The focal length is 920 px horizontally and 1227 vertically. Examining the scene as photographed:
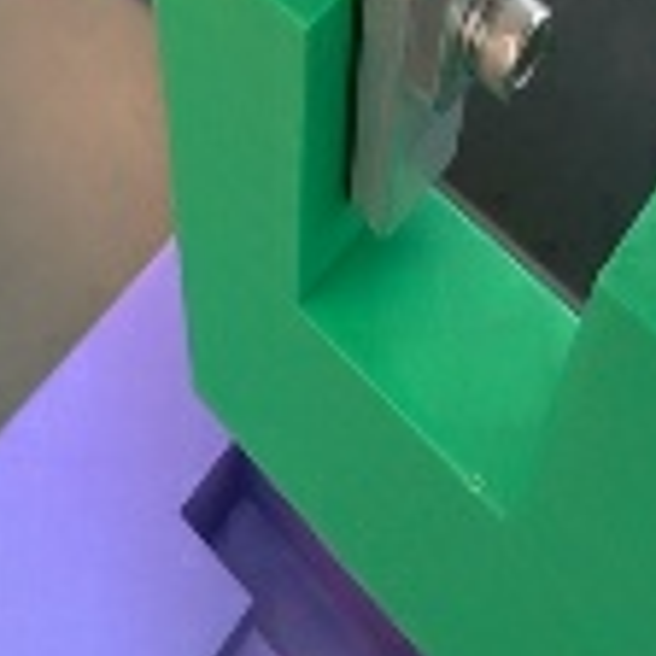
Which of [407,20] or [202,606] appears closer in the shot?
[407,20]

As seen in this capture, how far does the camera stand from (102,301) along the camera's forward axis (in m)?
0.405

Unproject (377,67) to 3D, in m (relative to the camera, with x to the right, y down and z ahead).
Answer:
(0.007, -0.027, 0.124)

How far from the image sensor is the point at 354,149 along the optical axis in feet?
0.461

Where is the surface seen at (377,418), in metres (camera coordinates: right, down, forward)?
(0.008, 0.011, 0.153)

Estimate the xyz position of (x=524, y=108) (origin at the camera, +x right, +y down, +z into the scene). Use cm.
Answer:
(8.7, -7.4, 41.6)

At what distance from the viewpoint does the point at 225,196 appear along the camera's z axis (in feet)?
0.495

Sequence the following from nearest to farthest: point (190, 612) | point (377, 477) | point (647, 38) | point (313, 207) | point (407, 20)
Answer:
point (407, 20) → point (313, 207) → point (377, 477) → point (190, 612) → point (647, 38)

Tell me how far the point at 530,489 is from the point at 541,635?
0.028m

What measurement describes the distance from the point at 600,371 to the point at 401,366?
0.045 m

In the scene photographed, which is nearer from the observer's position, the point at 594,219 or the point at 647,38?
the point at 647,38

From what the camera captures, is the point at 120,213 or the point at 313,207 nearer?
the point at 313,207

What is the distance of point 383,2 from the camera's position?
0.117 metres

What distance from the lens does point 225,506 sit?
347 millimetres

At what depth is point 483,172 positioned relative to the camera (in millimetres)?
451

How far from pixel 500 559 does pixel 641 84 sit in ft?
0.873

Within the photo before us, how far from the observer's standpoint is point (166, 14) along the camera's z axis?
13.7 centimetres

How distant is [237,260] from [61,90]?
1.069 feet

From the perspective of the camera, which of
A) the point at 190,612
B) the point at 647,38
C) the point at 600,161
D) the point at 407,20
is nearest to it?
the point at 407,20

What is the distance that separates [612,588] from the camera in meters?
0.131

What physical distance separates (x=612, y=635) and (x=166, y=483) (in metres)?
0.205

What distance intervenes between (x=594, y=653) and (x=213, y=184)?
8.2 cm

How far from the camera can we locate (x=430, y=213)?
0.163 m
